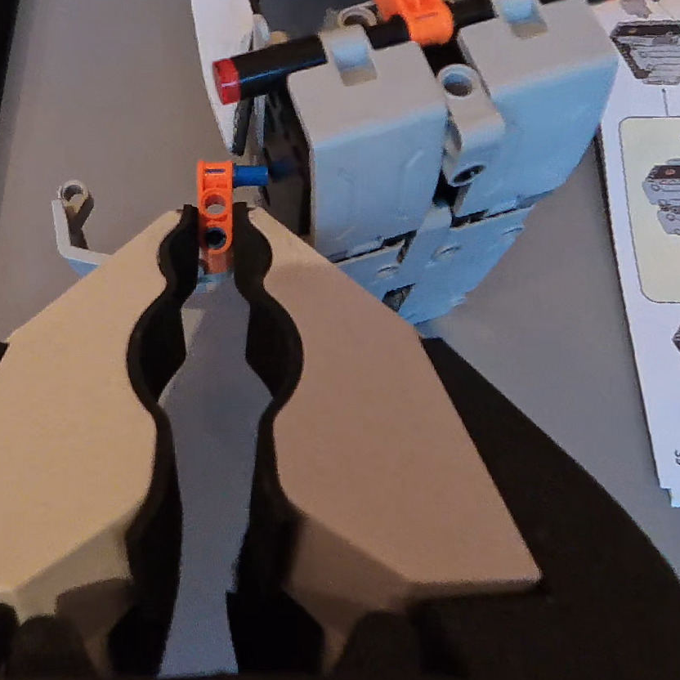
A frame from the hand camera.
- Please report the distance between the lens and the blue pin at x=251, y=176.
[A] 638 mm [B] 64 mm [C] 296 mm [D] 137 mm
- [D] 137 mm
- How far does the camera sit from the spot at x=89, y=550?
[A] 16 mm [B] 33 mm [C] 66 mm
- [C] 66 mm
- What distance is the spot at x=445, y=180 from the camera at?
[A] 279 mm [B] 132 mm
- [B] 132 mm
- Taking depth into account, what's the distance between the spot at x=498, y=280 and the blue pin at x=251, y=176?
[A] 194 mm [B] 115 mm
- [B] 115 mm
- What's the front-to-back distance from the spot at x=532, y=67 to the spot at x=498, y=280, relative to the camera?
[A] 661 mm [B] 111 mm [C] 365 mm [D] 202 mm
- [B] 111 mm
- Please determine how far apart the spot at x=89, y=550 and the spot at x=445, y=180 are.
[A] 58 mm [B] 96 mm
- [B] 96 mm
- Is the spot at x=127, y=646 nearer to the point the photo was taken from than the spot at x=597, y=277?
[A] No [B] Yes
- [B] Yes
